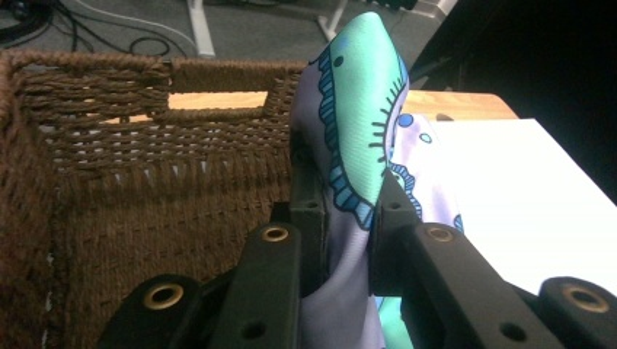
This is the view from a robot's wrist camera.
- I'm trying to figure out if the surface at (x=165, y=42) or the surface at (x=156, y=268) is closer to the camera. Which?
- the surface at (x=156, y=268)
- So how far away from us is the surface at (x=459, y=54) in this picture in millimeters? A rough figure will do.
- 1473 millimeters
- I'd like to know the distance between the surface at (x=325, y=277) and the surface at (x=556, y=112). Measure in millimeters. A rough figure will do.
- 1207 millimeters
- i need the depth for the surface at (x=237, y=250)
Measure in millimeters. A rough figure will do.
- 273 millimeters
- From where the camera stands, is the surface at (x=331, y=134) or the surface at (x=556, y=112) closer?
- the surface at (x=331, y=134)
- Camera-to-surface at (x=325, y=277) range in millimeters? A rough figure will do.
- 84 millimeters
